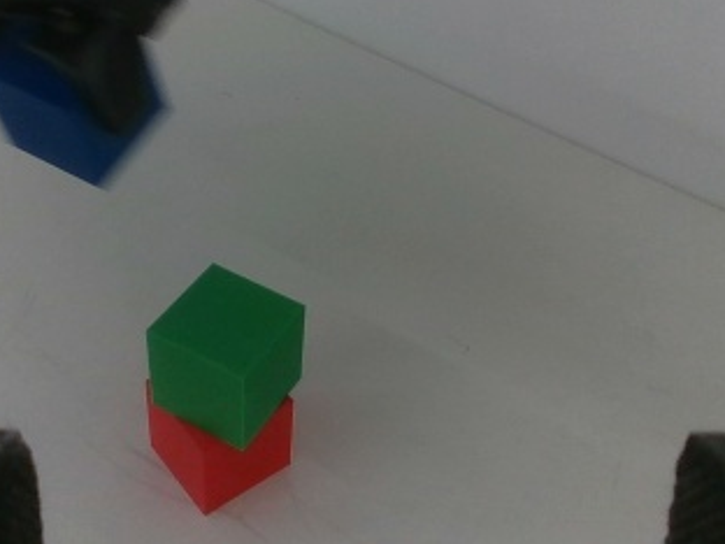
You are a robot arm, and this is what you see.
Do you know how wide the green cube is? In m, please. Answer: 0.066
What's the camera's distance to the green cube? In m, please. Answer: 0.447
